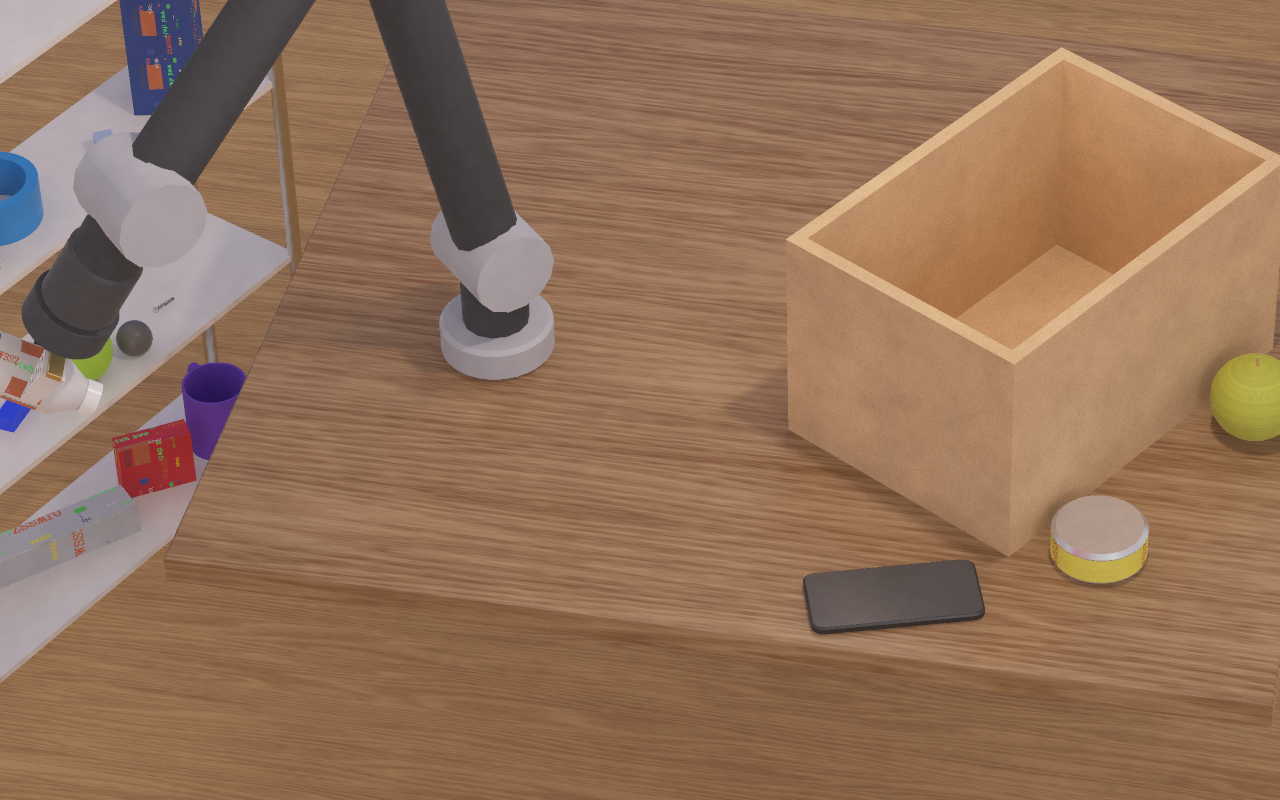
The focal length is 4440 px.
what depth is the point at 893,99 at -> 4.42 m
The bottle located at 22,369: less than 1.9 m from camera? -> no
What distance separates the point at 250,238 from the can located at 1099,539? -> 1.44 m
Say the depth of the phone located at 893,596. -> 3.86 m
